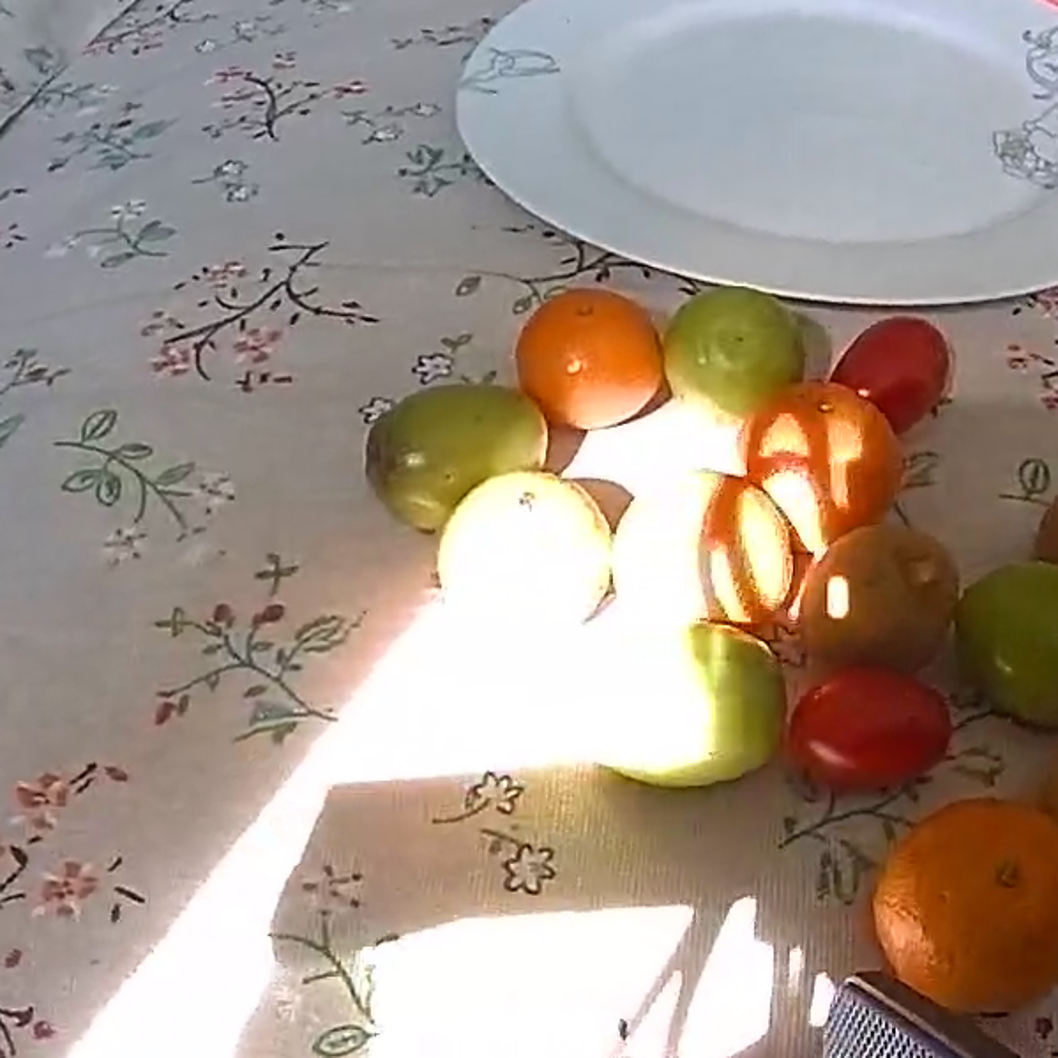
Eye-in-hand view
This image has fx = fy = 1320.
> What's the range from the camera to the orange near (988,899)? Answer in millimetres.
175 millimetres
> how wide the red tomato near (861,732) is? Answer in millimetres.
20 millimetres
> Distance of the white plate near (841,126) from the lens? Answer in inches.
13.1 inches
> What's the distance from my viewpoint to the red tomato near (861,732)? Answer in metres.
0.207 metres
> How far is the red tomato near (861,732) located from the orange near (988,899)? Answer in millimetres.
40 millimetres
